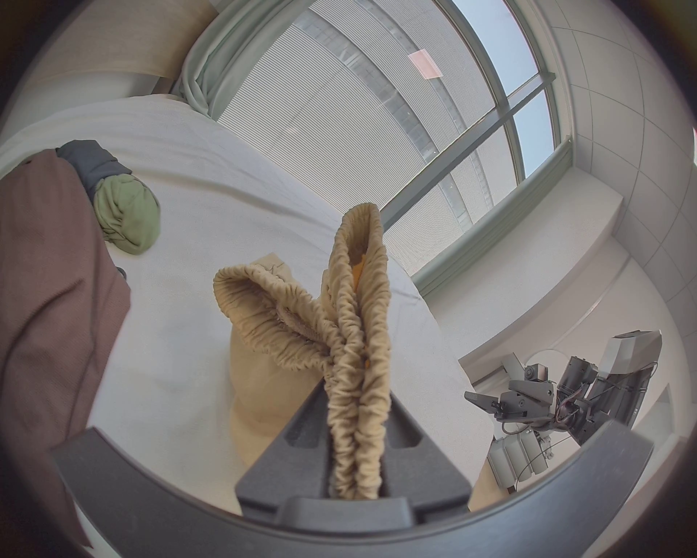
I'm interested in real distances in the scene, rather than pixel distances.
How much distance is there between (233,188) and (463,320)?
6.831ft

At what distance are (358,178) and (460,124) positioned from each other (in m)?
0.931

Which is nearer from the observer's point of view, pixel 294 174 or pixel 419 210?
pixel 294 174

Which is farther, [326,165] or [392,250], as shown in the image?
[392,250]

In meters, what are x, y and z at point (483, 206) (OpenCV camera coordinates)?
(1.319, -0.717, 1.519)

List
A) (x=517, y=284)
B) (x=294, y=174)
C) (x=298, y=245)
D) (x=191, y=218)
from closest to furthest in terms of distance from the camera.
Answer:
(x=191, y=218) < (x=298, y=245) < (x=294, y=174) < (x=517, y=284)

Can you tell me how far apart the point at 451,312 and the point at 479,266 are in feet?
1.940

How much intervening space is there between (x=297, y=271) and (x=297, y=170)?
94.7 centimetres

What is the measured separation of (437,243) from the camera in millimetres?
1672

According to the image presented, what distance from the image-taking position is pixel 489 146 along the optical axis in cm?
112.9

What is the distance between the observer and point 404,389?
0.392m

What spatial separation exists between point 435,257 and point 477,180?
0.818 metres

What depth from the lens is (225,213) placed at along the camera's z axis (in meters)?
0.332

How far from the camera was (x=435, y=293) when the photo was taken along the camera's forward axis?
1953mm

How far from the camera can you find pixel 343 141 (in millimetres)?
1001

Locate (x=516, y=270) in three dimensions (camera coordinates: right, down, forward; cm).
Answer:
(168.2, -9.2, 149.9)

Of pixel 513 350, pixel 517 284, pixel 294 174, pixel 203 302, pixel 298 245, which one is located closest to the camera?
pixel 203 302

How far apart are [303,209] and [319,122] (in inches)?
26.83

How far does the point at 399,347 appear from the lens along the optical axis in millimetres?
511

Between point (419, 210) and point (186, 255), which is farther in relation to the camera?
point (419, 210)

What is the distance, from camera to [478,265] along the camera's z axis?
177.6 cm

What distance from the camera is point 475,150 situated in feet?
3.734

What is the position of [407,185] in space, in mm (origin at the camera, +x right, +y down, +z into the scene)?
(456, -721, 1319)
